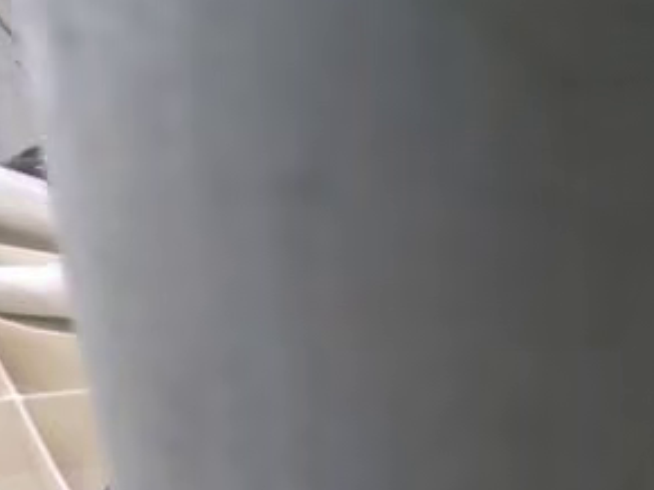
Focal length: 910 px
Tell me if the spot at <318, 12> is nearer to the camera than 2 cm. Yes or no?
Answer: no
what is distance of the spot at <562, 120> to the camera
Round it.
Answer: about 4 cm
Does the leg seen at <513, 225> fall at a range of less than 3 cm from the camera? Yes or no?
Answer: no
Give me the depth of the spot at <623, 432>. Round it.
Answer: about 5 cm
